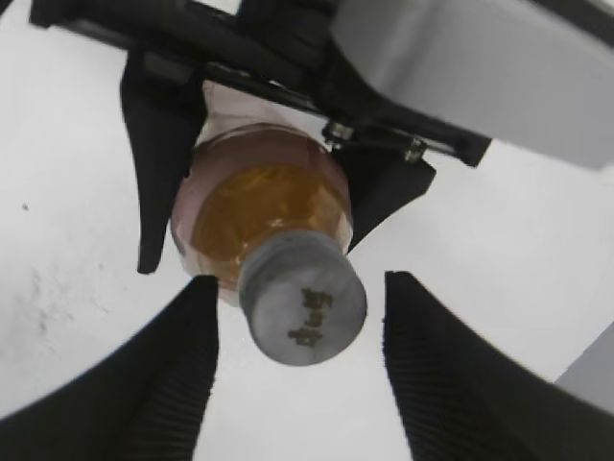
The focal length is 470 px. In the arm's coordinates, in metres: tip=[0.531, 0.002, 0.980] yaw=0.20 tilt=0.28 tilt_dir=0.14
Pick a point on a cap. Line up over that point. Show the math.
Cap: pixel (302, 308)
Spot straight below the gripper: (304, 311)
Offset right in the image ≈ -0.004 m
Offset up in the image ≈ 0.010 m
Image right, in the arm's axes = (cos(yaw), sin(yaw)) = (cos(0.20), sin(0.20)) = (0.980, 0.199)
Image up, in the arm's axes = (-sin(yaw), cos(yaw)) = (-0.199, 0.980)
Move = offset right × image right + offset up × image up = -0.004 × (0.980, 0.199) + 0.010 × (-0.199, 0.980) = (-0.006, 0.009) m
Target = tip + move = (0.531, 0.002) + (-0.006, 0.009) = (0.525, 0.011) m
Length of the move = √((-0.006)² + 0.009²) = 0.011 m
Lined up before moving (within 0.02 m)? 0.011 < 0.02, so yes
